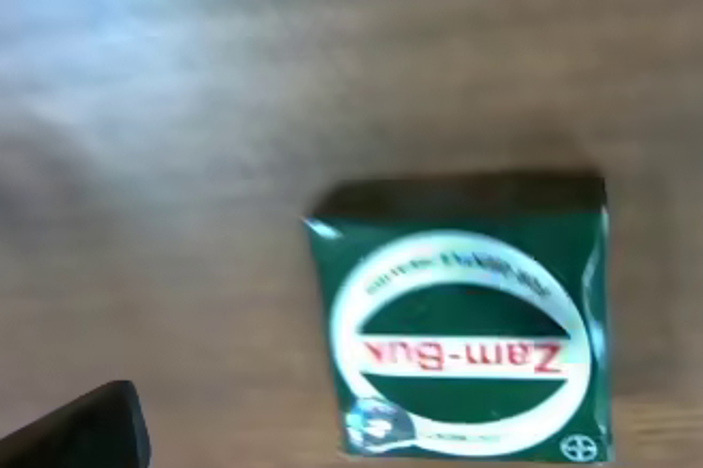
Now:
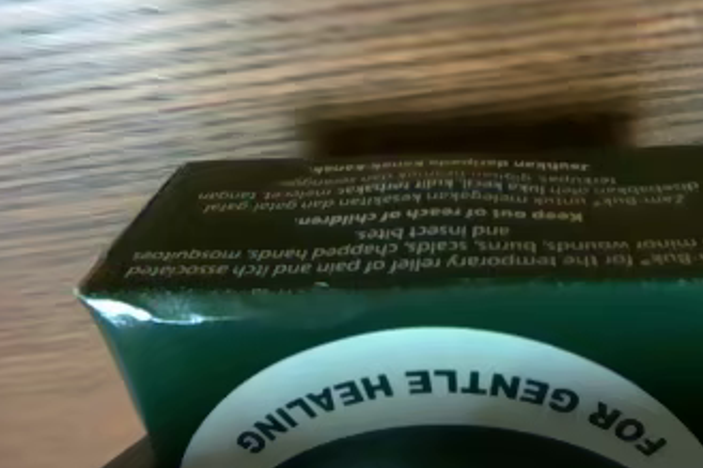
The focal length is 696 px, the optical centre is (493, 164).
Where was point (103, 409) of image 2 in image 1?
[227, 328]
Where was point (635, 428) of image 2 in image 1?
[537, 284]
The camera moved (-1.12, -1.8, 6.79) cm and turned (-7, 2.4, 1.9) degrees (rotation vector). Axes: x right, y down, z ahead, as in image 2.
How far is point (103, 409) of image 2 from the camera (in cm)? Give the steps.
Match in image 1: (227, 328)
Lens distortion: small
Without the rotation = (227, 328) rotated by (7, -2.4, -1.9) degrees = (203, 251)
Parallax in y = 251 − 409 = -158 px
Pixels from centre = 251 − 164 = 87 px
Depth = (focal length × move down − pixels from centre × move ahead) / parallax = (696 × (-1.8) − 87 × 6.79) / (-158) = (-1252.8 − 590.73) / (-158) = -1843.53 / (-158) = 11.7 cm
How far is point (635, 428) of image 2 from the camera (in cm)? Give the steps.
Match in image 1: (537, 284)
Lens distortion: small
Without the rotation = (537, 284) rotated by (7, -2.4, -1.9) degrees = (510, 197)
Parallax in y = 197 − 428 = -231 px
Pixels from centre = 197 − 164 = 33 px
Depth = (focal length × move down − pixels from centre × move ahead) / parallax = (696 × (-1.8) − 33 × 6.79) / (-231) = (-1252.8 − 224.07) / (-231) = -1476.87 / (-231) = 6.4 cm
